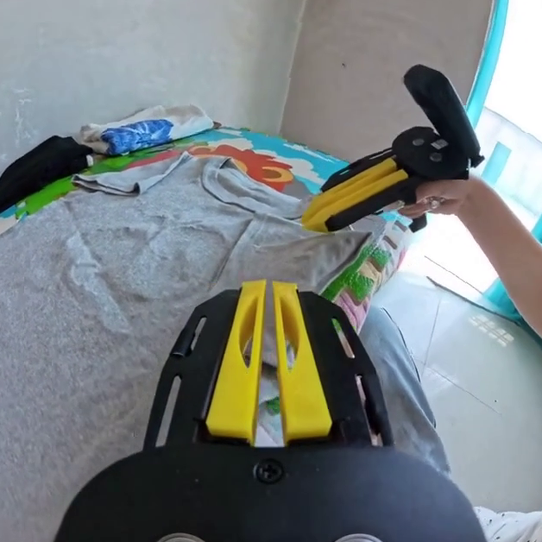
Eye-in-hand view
Question: Guess how far the point at (343, 187) is from the lens. Tell me briefly.
Answer: Its depth is about 19.7 cm.

Question: I'd like to know which is nearer the camera: the point at (256, 194) or the point at (129, 129). Tell me briefly.
Answer: The point at (256, 194) is closer to the camera.

Question: How far from the camera would you say the point at (220, 321) is? Tell me briefly.
Answer: Depth: 9.4 cm.

Question: Can you see whether the point at (440, 319) or the point at (79, 323) is farther from the camera? Tell me briefly.
Answer: The point at (440, 319) is further.

Question: For this image, determine the depth of the point at (287, 72). Tell me briefly.
Answer: It's 137.2 cm away.

Question: Distance from the point at (440, 319) to the point at (79, 323)? Tell me briefly.
Answer: About 164.6 cm, straight-line.

